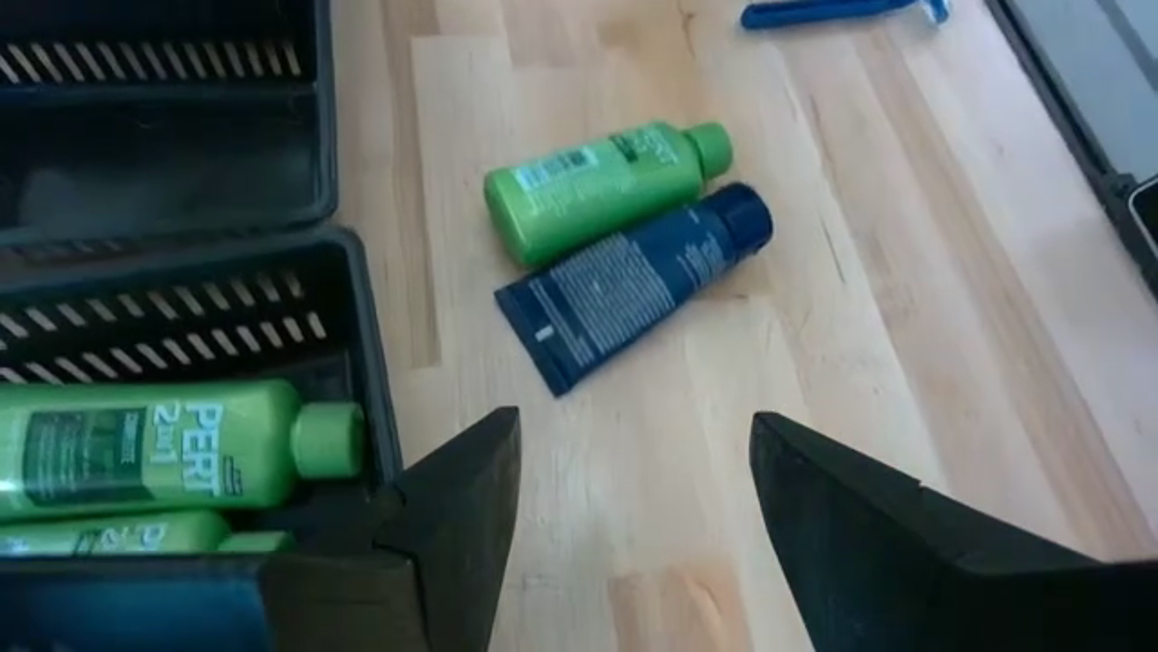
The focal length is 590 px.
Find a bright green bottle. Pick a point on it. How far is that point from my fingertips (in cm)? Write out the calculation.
Where the fingertips would meet: at (639, 435), depth ≈ 11.0 cm
Bright green bottle: at (607, 182), depth ≈ 21.6 cm
Ahead = object depth - fingertip depth = 21.6 - 11.0 = 10.6 cm
Right of the fingertips ≈ -0.2 cm
Down from the fingertips ≈ -7.5 cm
Straight-line distance = √(ahead² + right² + down²) = √(10.6² + (-0.2)² + (-7.5)²) = 13.0 cm
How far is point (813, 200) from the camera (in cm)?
26.4
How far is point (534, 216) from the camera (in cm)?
20.9
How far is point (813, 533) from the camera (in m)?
0.08
